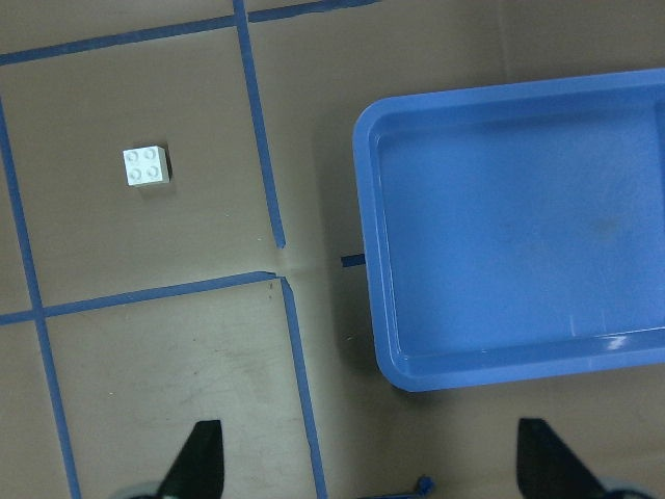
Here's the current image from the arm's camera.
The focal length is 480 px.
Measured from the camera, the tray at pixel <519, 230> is 46.0cm away.
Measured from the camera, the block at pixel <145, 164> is 43.9cm away.
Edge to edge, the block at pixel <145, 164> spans 3.9cm.
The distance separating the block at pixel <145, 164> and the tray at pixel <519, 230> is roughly 35.3cm.
